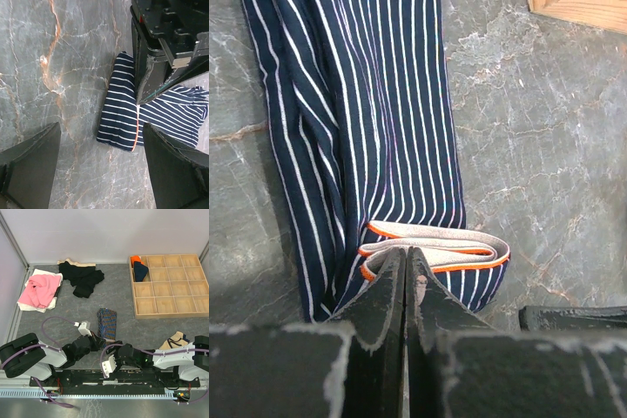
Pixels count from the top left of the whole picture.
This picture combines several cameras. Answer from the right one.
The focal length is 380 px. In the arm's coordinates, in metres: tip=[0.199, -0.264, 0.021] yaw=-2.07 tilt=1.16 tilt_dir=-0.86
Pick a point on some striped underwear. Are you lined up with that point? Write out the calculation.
Striped underwear: at (375, 132)
Going straight down, the gripper lands at: (379, 258)
Offset right in the image ≈ -0.009 m
Offset up in the image ≈ 0.052 m
Image right, in the arm's axes = (cos(yaw), sin(yaw)) = (cos(-2.07), sin(-2.07)) = (-0.479, -0.878)
Image up, in the arm's axes = (-sin(yaw), cos(yaw)) = (0.878, -0.479)
Move = offset right · image right + offset up · image up = -0.009 · (-0.479, -0.878) + 0.052 · (0.878, -0.479) = (0.050, -0.017) m
Goal = tip + move = (0.199, -0.264) + (0.050, -0.017) = (0.249, -0.281) m
Length of the move = √(0.050² + (-0.017)²) = 0.053 m
Lined up (within 0.02 m)? 0.053 ≥ 0.02, so no
